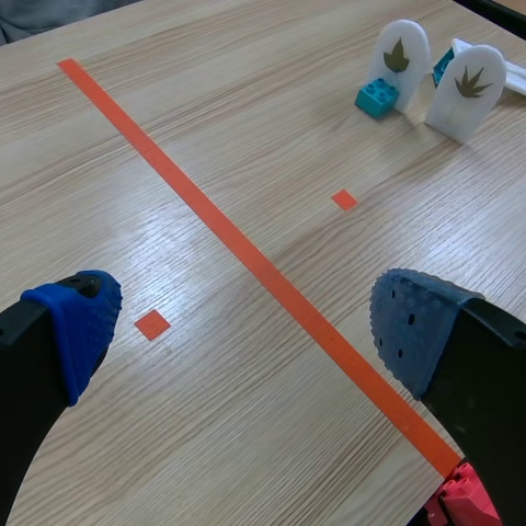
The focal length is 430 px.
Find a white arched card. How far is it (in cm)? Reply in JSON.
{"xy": [401, 60], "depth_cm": 44.7}
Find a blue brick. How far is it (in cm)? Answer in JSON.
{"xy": [377, 98], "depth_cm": 45.2}
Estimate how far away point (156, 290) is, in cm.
34.0
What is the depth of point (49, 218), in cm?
36.8
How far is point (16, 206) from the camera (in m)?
0.372
